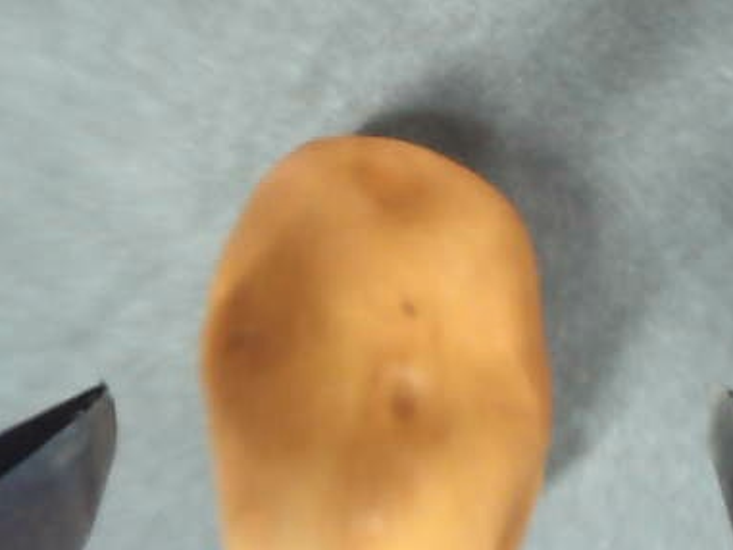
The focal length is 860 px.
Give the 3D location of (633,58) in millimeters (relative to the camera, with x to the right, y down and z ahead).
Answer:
(54, -44, 171)

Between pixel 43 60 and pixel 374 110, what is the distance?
0.241 feet

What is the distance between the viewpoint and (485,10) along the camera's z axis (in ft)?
0.572

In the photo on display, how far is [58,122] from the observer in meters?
0.195

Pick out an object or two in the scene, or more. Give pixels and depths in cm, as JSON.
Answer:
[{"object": "potato", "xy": [378, 389], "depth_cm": 13.6}]

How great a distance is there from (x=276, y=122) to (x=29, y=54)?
56 millimetres

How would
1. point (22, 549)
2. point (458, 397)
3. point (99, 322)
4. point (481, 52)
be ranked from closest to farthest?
point (22, 549), point (458, 397), point (481, 52), point (99, 322)

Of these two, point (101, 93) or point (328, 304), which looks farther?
point (101, 93)

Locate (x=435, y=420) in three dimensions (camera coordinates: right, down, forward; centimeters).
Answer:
(1.1, 2.3, 13.7)

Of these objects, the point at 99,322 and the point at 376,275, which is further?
the point at 99,322

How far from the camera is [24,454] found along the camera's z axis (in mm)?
107

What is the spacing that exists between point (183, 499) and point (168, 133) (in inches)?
3.35

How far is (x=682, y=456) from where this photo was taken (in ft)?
0.612

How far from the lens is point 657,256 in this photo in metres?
0.179

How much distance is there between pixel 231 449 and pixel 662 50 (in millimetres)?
113

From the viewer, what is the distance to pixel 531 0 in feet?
0.566

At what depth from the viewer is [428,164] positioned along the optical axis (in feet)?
0.492

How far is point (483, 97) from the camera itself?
7.01 inches
